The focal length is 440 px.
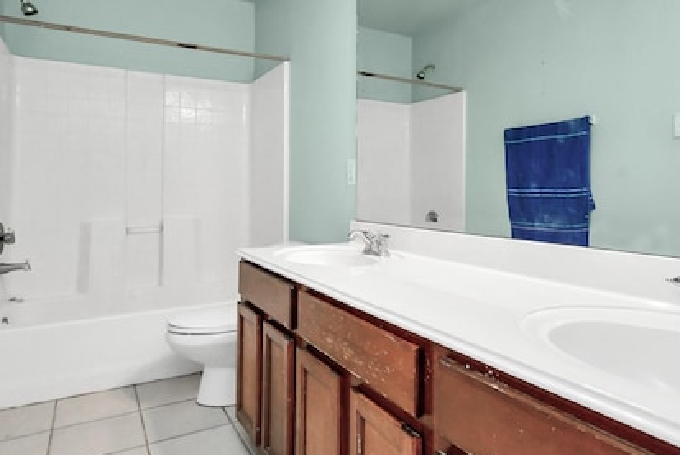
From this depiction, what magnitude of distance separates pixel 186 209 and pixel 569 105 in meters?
2.67

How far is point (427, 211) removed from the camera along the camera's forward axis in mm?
1650

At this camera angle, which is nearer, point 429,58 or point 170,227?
point 429,58

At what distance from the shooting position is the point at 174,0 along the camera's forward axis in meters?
3.04

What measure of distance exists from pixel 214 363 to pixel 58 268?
1.36 m

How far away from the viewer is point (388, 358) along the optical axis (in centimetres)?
94

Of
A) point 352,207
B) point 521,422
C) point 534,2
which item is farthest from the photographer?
point 352,207

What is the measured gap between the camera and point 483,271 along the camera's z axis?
1.32 metres

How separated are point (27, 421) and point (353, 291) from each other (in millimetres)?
1892

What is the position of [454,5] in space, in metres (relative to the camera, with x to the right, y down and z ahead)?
(0.41, -0.79, 1.48)

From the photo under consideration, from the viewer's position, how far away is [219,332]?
212 centimetres

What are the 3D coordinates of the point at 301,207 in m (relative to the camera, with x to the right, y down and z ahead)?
(-0.21, -0.13, 2.57)

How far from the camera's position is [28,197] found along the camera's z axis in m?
2.78

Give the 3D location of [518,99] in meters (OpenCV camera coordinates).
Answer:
(0.54, -0.39, 1.27)

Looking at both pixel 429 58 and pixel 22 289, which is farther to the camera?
pixel 22 289

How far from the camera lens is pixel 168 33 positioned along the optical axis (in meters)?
3.04

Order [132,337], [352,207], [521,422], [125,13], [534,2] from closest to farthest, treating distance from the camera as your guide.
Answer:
[521,422] < [534,2] < [352,207] < [132,337] < [125,13]

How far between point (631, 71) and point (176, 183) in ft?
9.30

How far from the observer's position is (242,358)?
1.83 meters

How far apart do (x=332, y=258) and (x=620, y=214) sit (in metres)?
1.05

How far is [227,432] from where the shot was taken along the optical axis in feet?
6.57

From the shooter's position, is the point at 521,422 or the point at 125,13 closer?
the point at 521,422

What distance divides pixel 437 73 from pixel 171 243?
229 centimetres
